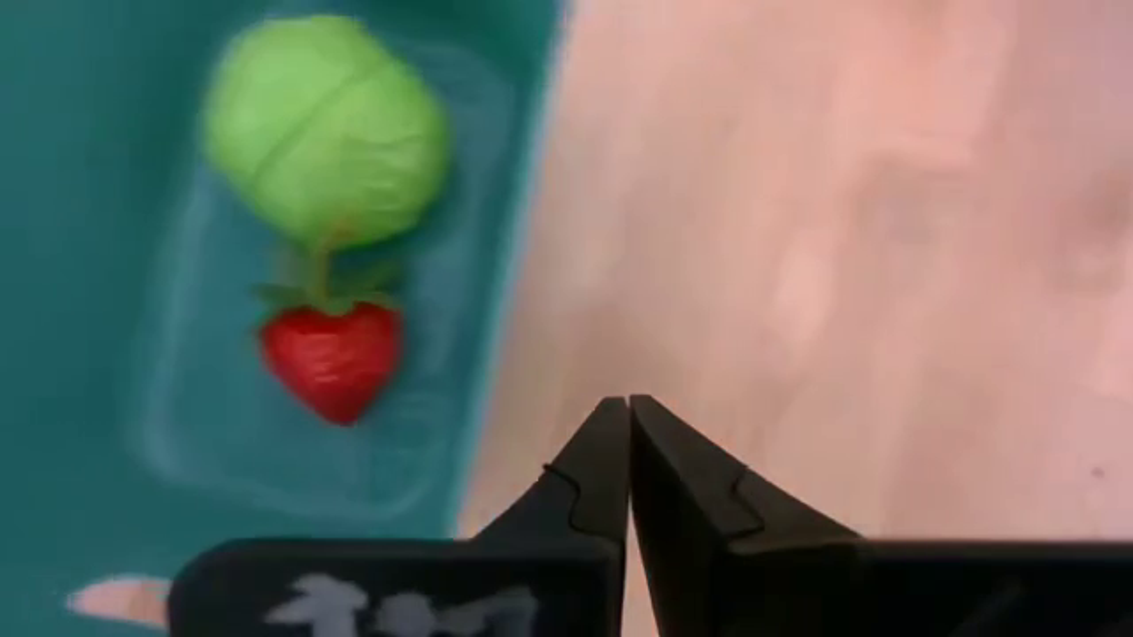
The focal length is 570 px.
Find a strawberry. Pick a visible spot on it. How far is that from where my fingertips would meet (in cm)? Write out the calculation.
Where the fingertips would meet: pixel (624, 417), depth ≈ 10.9 cm
Strawberry: pixel (331, 353), depth ≈ 14.0 cm
Ahead = object depth − fingertip depth = 14.0 − 10.9 = 3.1 cm
Right of the fingertips ≈ -6.8 cm
Down from the fingertips ≈ -1.0 cm
Distance = √(ahead² + right² + down²) = √(3.1² + (-6.8)² + (-1.0)²) = 7.5 cm
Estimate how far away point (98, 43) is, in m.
0.13
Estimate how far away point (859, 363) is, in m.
0.16
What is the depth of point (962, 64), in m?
0.17
